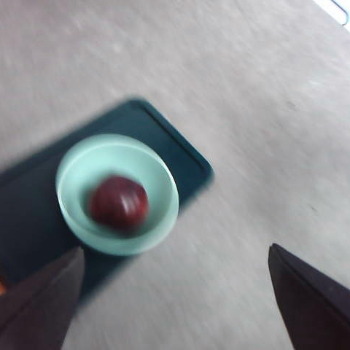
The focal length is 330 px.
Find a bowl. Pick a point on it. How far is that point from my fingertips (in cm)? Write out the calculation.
Where the fingertips would meet: at (180, 255), depth ≈ 12.3 cm
Bowl: at (89, 164), depth ≈ 36.5 cm
Ahead = object depth − fingertip depth = 36.5 − 12.3 = 24.2 cm
Right of the fingertips ≈ -9.8 cm
Down from the fingertips ≈ -4.2 cm
Total distance = √(ahead² + right² + down²) = √(24.2² + (-9.8)² + (-4.2)²) = 26.4 cm
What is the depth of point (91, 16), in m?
0.521
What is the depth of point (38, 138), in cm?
39.7
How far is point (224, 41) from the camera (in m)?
0.603
